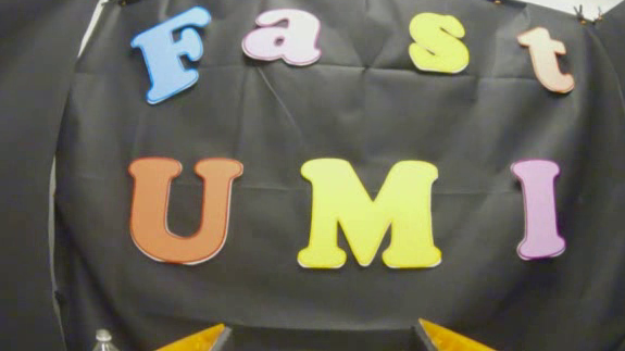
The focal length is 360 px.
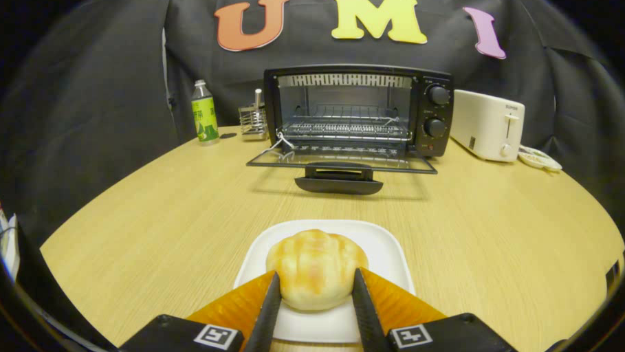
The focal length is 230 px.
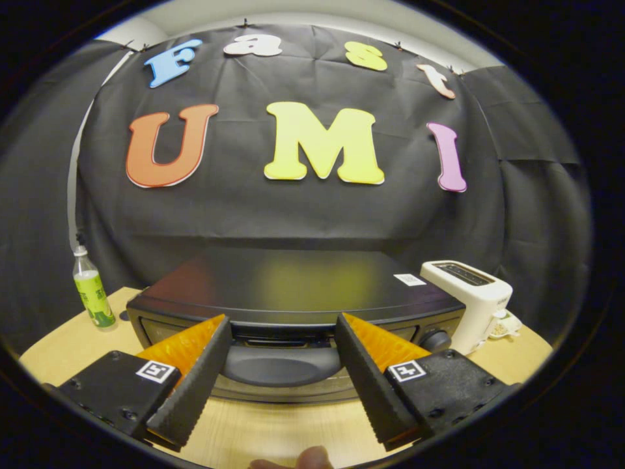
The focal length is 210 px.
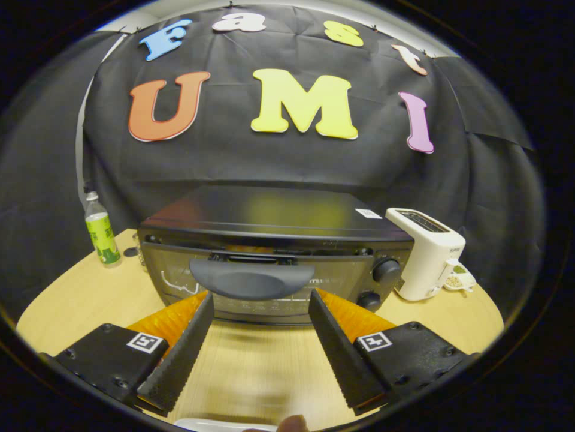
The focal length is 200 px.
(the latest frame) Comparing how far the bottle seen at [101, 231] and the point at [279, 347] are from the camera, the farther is the bottle seen at [101, 231].
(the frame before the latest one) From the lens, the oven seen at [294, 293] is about 18.6 centimetres away.
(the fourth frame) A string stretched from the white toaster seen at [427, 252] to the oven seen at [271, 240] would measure 28.0 centimetres.
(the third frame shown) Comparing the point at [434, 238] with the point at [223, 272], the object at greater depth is the point at [434, 238].
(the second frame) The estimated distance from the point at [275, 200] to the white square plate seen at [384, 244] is 15.5 centimetres.
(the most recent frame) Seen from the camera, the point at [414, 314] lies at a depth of 27.3 centimetres.
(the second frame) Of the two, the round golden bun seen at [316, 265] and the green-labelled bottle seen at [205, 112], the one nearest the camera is the round golden bun.
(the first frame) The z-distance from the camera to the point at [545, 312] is 73.8 centimetres.
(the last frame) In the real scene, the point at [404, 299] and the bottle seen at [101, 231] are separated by 67.1 centimetres, point to point.
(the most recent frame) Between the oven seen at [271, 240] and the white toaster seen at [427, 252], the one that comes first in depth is the oven.
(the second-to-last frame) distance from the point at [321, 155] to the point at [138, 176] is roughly 53.8 centimetres
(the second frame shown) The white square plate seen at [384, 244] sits 19.0 centimetres from the camera.
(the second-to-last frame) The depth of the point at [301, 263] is 27.7 centimetres.
